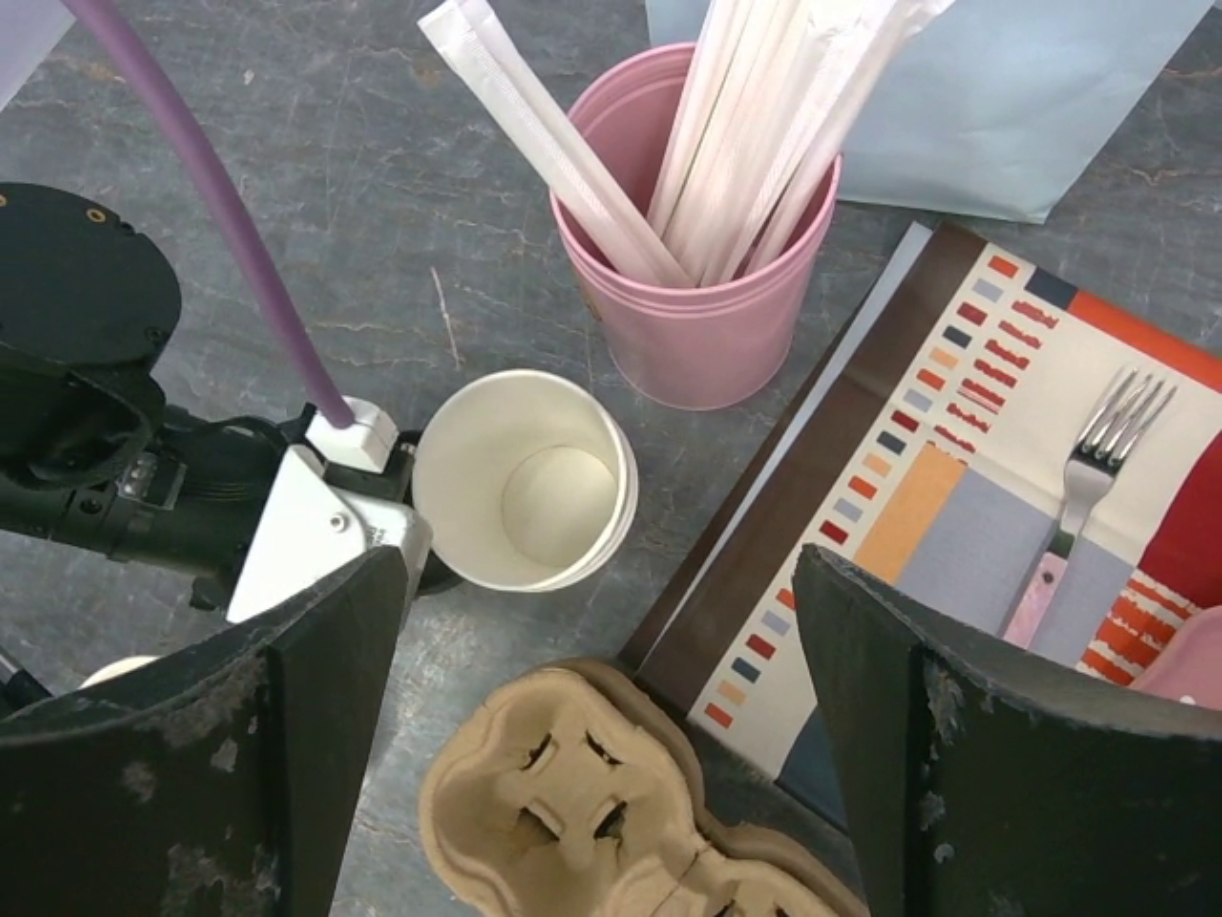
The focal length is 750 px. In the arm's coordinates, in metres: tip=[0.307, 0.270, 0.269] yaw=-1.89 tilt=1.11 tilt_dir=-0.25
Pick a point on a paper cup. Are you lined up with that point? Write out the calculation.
Paper cup: pixel (524, 476)
Where the gripper would land if lowered vertically: (664, 611)
Gap right in the picture ≈ -0.069 m
Gap up in the picture ≈ 0.068 m
Picture right, in the arm's axes = (cos(yaw), sin(yaw)) = (cos(-1.89), sin(-1.89)) = (-0.314, -0.949)
Picture up, in the arm's axes = (-sin(yaw), cos(yaw)) = (0.949, -0.314)
Move = gap right × picture right + gap up × picture up = -0.069 × (-0.314, -0.949) + 0.068 × (0.949, -0.314) = (0.086, 0.044) m
Goal = tip + move = (0.307, 0.270) + (0.086, 0.044) = (0.393, 0.314) m
Length of the move = √(0.086² + 0.044²) = 0.097 m
Lined up (within 0.02 m)? 0.097 ≥ 0.02, so no
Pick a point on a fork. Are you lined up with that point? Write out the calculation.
Fork: pixel (1127, 411)
Where the gripper would land if lowered vertically: (664, 611)
Gap right in the picture ≈ 0.239 m
Gap up in the picture ≈ 0.097 m
Picture right, in the arm's axes = (cos(yaw), sin(yaw)) = (cos(-1.89), sin(-1.89)) = (-0.314, -0.949)
Picture up, in the arm's axes = (-sin(yaw), cos(yaw)) = (0.949, -0.314)
Move = gap right × picture right + gap up × picture up = 0.239 × (-0.314, -0.949) + 0.097 × (0.949, -0.314) = (0.017, -0.257) m
Goal = tip + move = (0.307, 0.270) + (0.017, -0.257) = (0.324, 0.013) m
Length of the move = √(0.017² + (-0.257)²) = 0.258 m
Lined up (within 0.02 m)? 0.258 ≥ 0.02, so no
